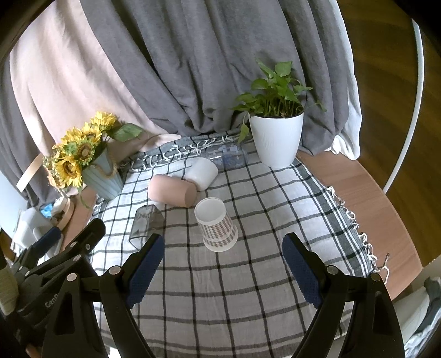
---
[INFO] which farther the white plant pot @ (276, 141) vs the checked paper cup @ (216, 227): the white plant pot
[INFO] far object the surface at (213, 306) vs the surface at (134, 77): the surface at (134, 77)
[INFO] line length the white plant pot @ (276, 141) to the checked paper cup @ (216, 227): 0.240 meters
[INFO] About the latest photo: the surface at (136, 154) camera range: 0.564 meters
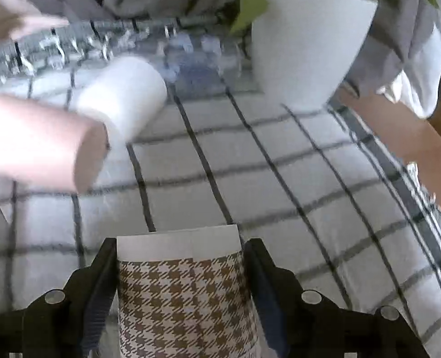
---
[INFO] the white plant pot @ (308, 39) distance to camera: 0.236 meters
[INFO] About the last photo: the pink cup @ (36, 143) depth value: 0.159 meters
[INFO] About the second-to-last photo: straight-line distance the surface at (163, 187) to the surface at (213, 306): 0.271 meters
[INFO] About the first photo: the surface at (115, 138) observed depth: 0.418 meters
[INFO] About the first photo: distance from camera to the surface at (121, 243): 0.348 meters
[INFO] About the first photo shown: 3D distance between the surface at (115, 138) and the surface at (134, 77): 0.186 meters
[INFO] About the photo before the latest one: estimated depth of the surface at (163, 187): 0.374 meters
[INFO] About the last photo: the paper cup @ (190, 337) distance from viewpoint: 0.081 meters
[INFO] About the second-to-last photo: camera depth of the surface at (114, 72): 0.402 meters
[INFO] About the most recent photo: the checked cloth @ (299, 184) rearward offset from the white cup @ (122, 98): 0.035 meters
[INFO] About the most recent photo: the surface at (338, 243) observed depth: 0.206 meters
